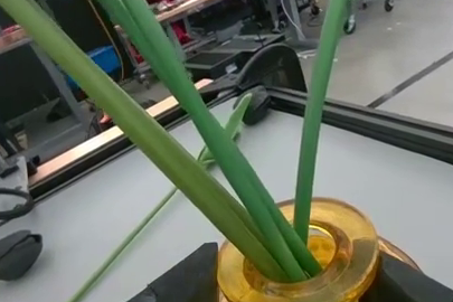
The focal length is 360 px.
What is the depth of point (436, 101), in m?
1.990
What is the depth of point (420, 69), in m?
2.359
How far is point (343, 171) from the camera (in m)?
0.287
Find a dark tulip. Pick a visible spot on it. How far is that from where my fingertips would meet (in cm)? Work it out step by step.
Where the fingertips would meet: at (293, 256), depth ≈ 10.9 cm
Dark tulip: at (13, 253), depth ≈ 30.4 cm
Forward = object depth − fingertip depth = 30.4 − 10.9 = 19.5 cm
Right of the fingertips ≈ -21.7 cm
Down from the fingertips ≈ 3.1 cm
Distance = √(forward² + right² + down²) = √(19.5² + (-21.7)² + 3.1²) = 29.3 cm
